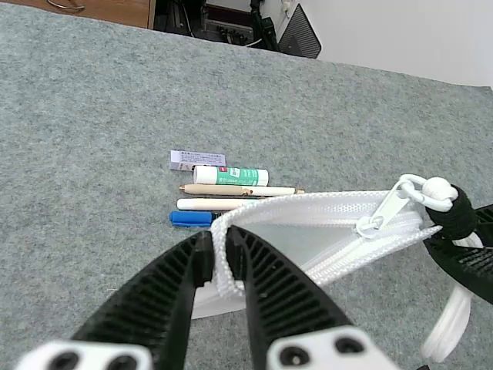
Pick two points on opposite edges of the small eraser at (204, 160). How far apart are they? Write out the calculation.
Physical size ≈ 5.5 cm
Edge pixels: (170, 160), (225, 160)
Apparent size = 225 − 170 = 55 px
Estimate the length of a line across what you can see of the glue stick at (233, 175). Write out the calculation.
Physical size ≈ 7.8 cm
Edge pixels: (192, 174), (268, 177)
Apparent size = √((268 − 192)² + (177 − 174)²) = 76 px
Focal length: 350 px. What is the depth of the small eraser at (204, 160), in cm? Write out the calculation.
Depth = focal length × physical size ÷ apparent size = 350 × 5.5 ÷ 55 = 35.0 cm
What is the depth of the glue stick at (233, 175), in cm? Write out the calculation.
Depth = focal length × physical size ÷ apparent size = 350 × 7.8 ÷ 76 = 35.9 cm
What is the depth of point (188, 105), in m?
0.376
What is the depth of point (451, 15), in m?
0.729
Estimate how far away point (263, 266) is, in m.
0.107
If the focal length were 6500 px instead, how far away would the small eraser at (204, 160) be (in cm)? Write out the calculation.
Depth = focal length × physical size ÷ apparent size = 6500 × 5.5 ÷ 55 = 650.0 cm
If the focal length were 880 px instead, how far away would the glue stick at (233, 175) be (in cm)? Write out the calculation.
Depth = focal length × physical size ÷ apparent size = 880 × 7.8 ÷ 76 = 90.3 cm
